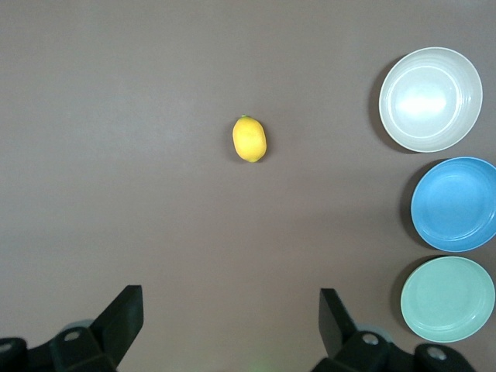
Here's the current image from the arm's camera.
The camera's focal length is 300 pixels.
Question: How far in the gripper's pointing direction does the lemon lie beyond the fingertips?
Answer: roughly 40.6 centimeters

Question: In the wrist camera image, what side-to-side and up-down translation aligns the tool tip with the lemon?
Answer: right 0.7 centimeters, then up 12.7 centimeters

